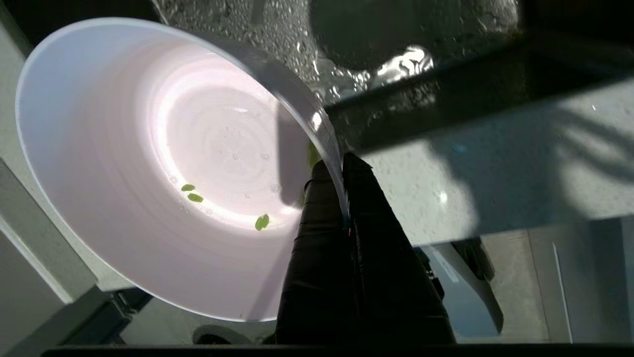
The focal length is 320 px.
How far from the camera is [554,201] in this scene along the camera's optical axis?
24.5 cm

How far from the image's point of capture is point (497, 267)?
1.155m

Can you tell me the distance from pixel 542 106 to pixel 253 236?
21.1 cm

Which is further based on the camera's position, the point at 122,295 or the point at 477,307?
the point at 477,307

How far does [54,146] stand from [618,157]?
0.326m

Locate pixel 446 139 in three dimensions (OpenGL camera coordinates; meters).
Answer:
(0.099, 0.033, -0.247)

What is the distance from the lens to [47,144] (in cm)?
12.8

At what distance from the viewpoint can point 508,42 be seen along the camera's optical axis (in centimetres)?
38.6

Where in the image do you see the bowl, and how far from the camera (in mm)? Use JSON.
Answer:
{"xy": [124, 198], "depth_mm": 155}

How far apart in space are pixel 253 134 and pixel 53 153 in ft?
0.265

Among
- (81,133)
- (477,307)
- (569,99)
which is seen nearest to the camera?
(81,133)

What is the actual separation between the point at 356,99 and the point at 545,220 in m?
0.296

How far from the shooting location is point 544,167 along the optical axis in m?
0.236

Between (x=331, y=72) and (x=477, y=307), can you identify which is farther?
(x=477, y=307)

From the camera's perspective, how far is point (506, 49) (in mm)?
377

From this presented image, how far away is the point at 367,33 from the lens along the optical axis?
43.2 cm

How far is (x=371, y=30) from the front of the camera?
428 millimetres

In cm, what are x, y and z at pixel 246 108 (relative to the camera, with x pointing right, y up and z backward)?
(-3.3, 3.4, -14.7)
